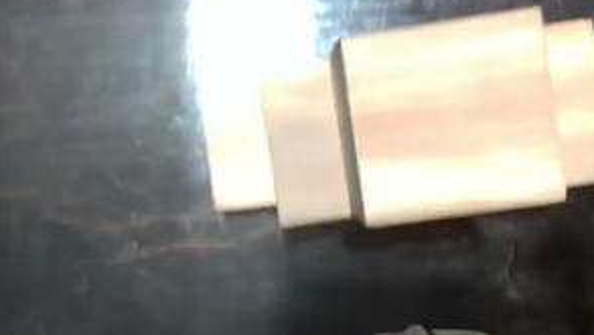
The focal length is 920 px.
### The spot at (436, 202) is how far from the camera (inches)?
Its depth is about 11.0 inches.

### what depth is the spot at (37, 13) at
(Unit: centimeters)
The spot at (37, 13) sits about 44.2 centimeters away.

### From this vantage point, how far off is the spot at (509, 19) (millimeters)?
Around 277 millimeters.

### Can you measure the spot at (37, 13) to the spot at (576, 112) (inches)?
10.2 inches

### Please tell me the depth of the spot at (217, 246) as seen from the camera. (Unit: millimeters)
I'd estimate 447 millimeters.

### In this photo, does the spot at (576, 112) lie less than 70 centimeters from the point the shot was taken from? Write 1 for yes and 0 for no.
1

